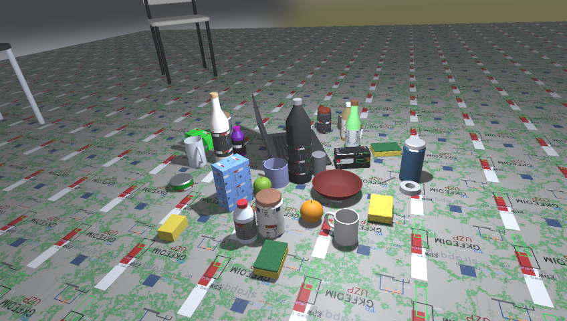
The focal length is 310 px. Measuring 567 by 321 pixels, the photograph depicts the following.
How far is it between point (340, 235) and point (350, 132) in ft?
1.754

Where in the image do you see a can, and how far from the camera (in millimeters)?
[181,182], 1155 millimeters

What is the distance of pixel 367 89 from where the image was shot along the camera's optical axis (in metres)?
2.105

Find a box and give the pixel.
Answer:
(352, 157)

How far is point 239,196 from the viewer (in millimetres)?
1041

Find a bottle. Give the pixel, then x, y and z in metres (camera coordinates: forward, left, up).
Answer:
(245,222), at (0.869, 0.107, -0.171)

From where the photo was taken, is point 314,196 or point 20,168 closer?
point 314,196

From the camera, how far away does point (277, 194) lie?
889 mm

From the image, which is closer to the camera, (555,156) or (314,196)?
(314,196)

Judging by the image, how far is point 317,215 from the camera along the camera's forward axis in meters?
0.936

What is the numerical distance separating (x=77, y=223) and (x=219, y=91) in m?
1.424

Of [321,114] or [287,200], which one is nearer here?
[287,200]

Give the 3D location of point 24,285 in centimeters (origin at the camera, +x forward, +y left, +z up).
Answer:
(82.2, 67.9, -32.9)

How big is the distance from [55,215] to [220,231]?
611mm

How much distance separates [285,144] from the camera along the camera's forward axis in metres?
1.422

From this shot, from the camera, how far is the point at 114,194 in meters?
1.171

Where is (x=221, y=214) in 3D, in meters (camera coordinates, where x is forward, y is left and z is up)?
(1.033, 0.204, -0.177)

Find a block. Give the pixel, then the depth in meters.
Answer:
(172, 227), 0.935 meters

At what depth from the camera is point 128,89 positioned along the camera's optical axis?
2.447 m

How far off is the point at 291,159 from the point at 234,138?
0.328 metres

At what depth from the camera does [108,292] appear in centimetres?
78.7
